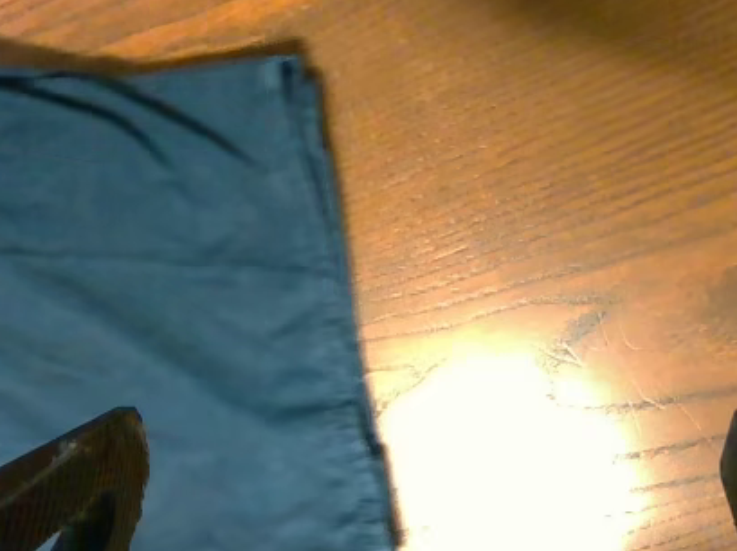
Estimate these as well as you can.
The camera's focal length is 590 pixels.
Estimate how far the navy garment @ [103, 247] sits to the left or right of the gripper tips. Measure in cm. No need to be exact. Tell me briefly.

About 18 centimeters to the left.

How far forward is the navy garment, measured from the fingertips along where the gripper points in cm? No need to be exact. Tell me briefly.

22 centimeters along the approach axis.

